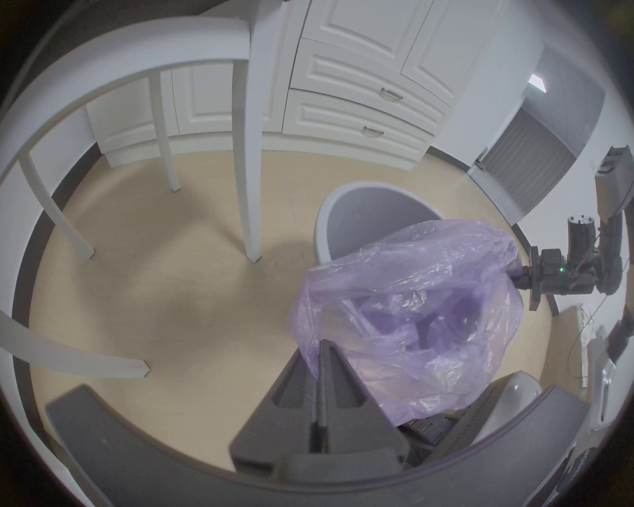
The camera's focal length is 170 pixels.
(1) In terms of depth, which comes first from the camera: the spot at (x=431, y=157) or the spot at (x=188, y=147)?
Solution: The spot at (x=188, y=147) is nearer.
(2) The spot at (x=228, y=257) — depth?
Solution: It's roughly 356 millimetres from the lens.
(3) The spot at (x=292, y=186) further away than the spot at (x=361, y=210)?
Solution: yes
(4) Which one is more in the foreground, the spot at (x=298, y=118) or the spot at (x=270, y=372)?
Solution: The spot at (x=270, y=372) is nearer the lens.
